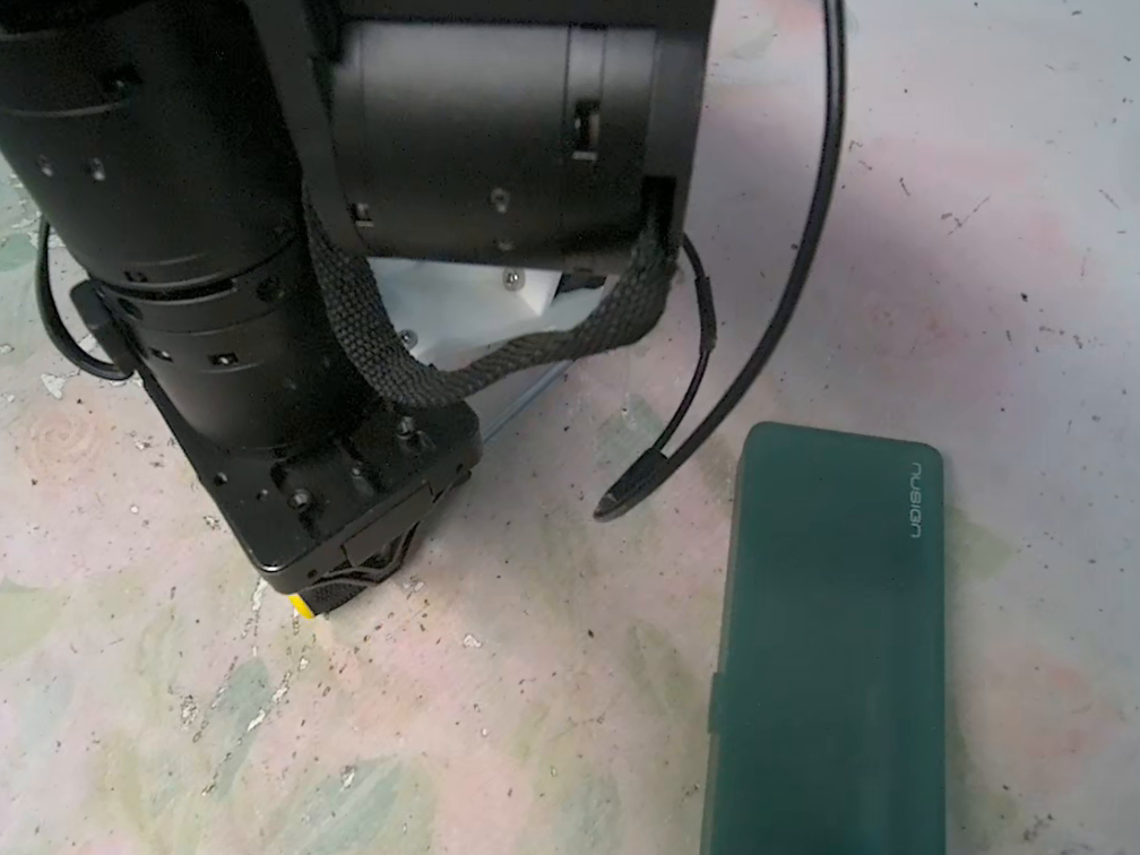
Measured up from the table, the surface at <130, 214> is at 18.5 cm.
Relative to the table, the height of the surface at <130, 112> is 20.2 cm.
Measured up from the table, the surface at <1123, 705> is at 0.0 cm.
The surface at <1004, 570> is 0.0 cm above the table.
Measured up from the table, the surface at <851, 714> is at 2.6 cm.
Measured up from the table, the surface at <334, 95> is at 20.3 cm.
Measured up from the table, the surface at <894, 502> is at 2.6 cm.
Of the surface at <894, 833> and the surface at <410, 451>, the surface at <410, 451> is higher.
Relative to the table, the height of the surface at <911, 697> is 2.7 cm.
